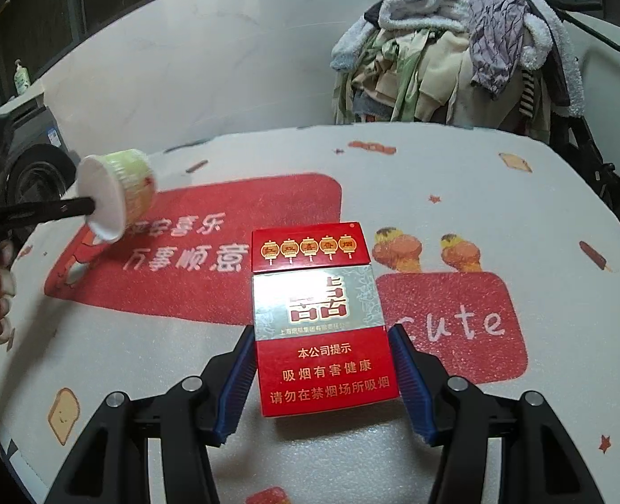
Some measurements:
Pixel (310, 250) is how far from the camera? Roughly is fine. Answer: Around 127 mm.
the depth at the red cigarette pack located at (321, 315)? Roughly is fine. Answer: Around 112 mm.
How far away from the viewer does pixel (298, 69) sit? Roughly is fine. Answer: Around 881 mm.
How far does the red cigarette pack located at (321, 315) sit from pixel (310, 250)? Roughly is fine. Answer: Around 31 mm.
Between pixel (103, 333) and pixel (211, 437), which is at greater depth? Answer: Pixel (103, 333).
Compute the norm of the vector from pixel (426, 152) to pixel (237, 115). Roughly is fine. Answer: Around 920 mm.
How far is pixel (166, 153) from where the picture was taken? Roughly is fine. Answer: Around 441 mm.
